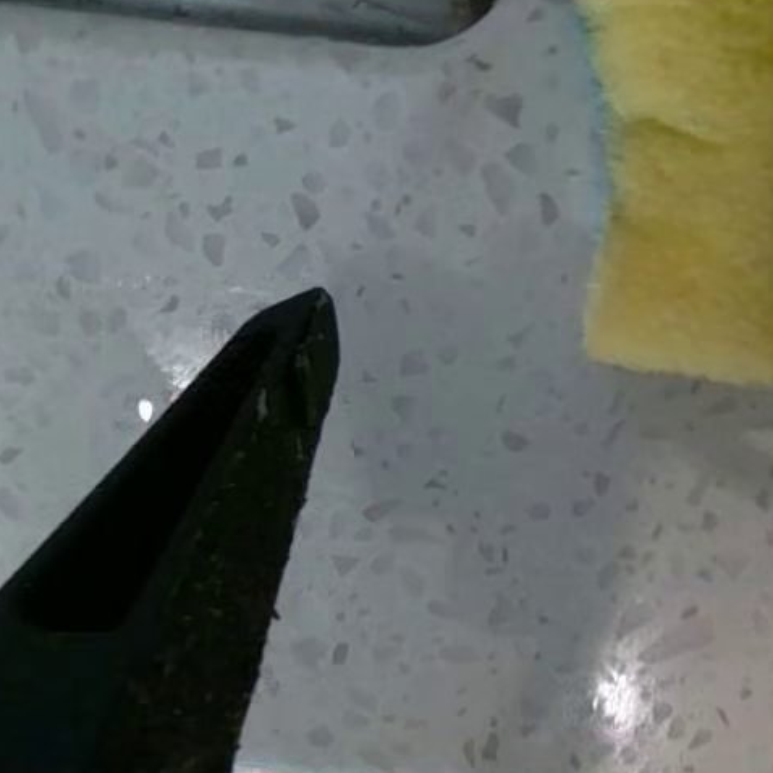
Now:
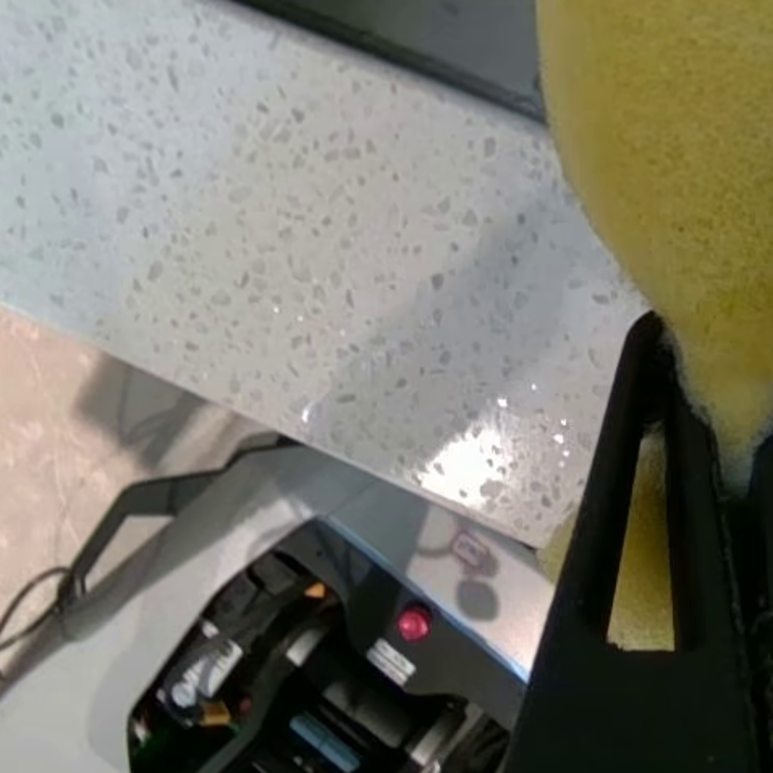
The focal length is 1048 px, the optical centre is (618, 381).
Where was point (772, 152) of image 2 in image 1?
moved
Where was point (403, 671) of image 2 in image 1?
hidden
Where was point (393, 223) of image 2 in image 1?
out of view
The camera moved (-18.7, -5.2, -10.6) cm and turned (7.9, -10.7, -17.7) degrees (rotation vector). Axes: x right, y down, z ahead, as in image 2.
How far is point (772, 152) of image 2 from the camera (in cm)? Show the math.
Match in image 1: it moved, so can't triangulate
Depth by eye ≈ 10.2 cm
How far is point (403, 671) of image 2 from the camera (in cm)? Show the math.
Match in image 1: hidden, so can't triangulate
Depth by eye ≈ 99.2 cm
